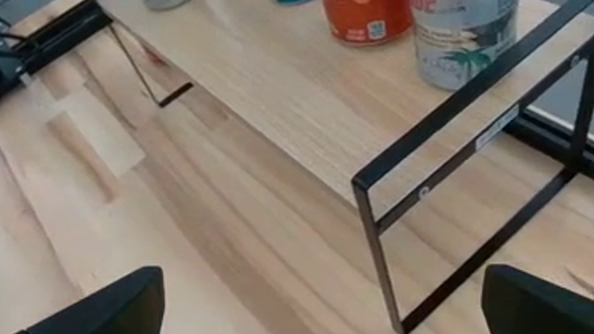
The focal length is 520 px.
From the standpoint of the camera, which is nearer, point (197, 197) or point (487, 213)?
point (487, 213)

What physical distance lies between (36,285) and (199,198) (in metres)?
0.181

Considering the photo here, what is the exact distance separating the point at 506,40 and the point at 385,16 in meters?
0.079

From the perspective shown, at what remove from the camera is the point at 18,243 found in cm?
53.7

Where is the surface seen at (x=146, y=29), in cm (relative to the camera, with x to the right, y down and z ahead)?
(-13.3, -12.1, 45.9)

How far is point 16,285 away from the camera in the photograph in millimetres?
500

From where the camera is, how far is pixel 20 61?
0.748 metres

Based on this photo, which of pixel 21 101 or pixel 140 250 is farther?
pixel 21 101

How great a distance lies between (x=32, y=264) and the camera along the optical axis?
1.678 ft

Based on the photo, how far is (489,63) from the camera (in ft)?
0.976

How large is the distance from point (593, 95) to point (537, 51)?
0.303 ft

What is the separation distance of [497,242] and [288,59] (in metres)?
0.212

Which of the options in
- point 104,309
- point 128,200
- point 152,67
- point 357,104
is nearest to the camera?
point 104,309

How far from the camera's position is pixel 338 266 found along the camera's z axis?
42.6 cm

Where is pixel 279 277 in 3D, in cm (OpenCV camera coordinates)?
(-1.5, 9.3, 43.3)

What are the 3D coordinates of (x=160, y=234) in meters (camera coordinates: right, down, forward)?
(-0.132, 0.065, 0.495)

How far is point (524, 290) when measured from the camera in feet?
0.302

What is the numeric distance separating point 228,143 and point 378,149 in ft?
0.915

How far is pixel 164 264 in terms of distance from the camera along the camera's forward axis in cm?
47.0

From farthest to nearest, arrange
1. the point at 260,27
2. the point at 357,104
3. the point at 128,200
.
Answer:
the point at 128,200
the point at 260,27
the point at 357,104

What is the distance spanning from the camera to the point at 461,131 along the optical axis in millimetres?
286

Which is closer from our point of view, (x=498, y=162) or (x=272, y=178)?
(x=498, y=162)

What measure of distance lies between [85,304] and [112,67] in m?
0.679
